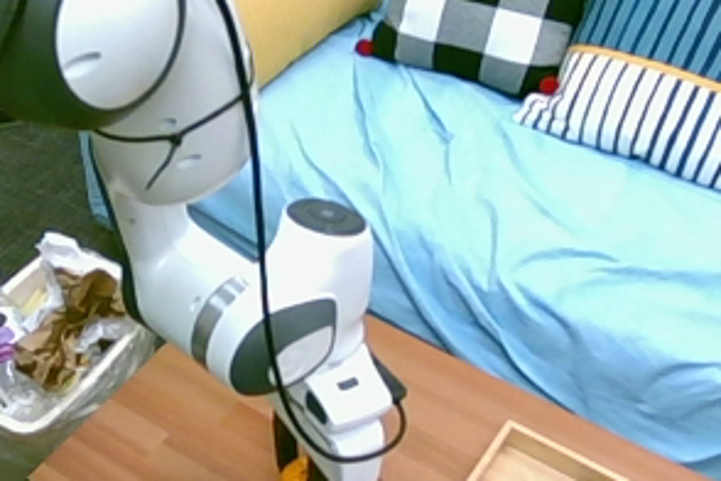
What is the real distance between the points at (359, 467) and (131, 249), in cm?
29.5
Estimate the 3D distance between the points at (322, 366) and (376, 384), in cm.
9.3
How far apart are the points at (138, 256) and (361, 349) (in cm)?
23.6
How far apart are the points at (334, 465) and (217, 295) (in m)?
0.226
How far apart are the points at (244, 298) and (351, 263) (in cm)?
9.6
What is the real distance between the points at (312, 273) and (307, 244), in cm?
2.5
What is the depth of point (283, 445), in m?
1.040
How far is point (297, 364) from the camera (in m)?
0.779
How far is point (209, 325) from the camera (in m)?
0.792
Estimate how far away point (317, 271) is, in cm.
79.3
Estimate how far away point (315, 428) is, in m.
0.937
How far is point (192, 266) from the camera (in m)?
0.814
